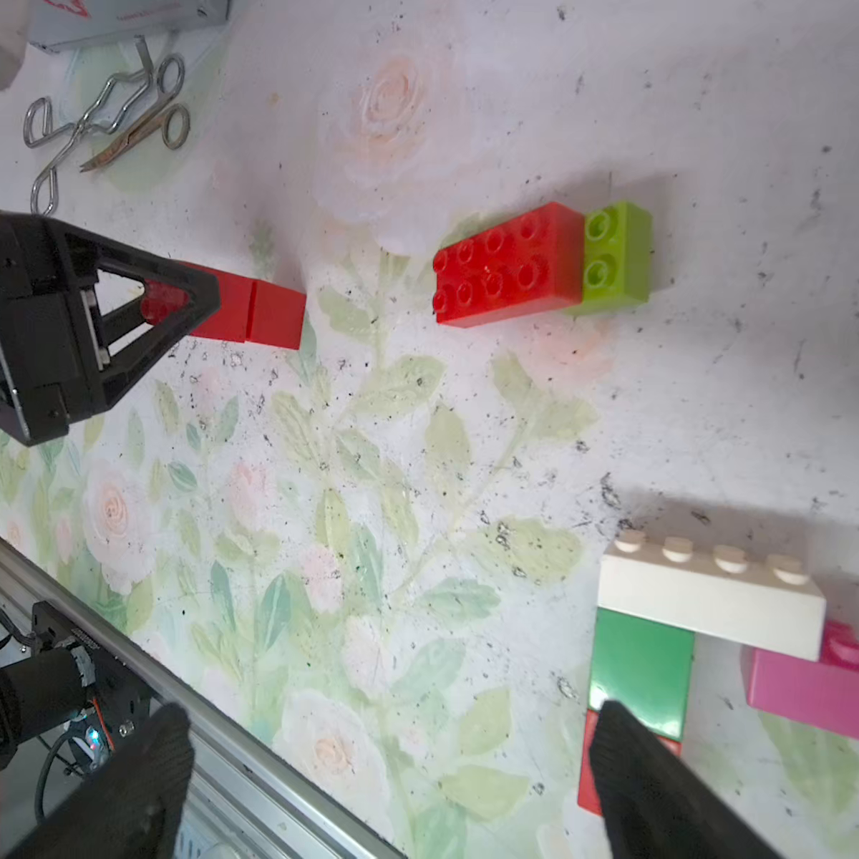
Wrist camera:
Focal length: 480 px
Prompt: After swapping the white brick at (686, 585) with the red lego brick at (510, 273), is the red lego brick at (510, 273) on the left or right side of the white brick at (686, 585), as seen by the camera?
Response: right

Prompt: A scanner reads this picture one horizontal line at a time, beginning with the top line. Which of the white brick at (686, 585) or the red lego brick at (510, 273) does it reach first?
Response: the red lego brick

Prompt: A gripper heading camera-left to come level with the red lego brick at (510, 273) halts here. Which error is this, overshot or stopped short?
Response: overshot

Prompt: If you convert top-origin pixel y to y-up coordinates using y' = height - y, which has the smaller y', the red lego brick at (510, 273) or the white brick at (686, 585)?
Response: the white brick

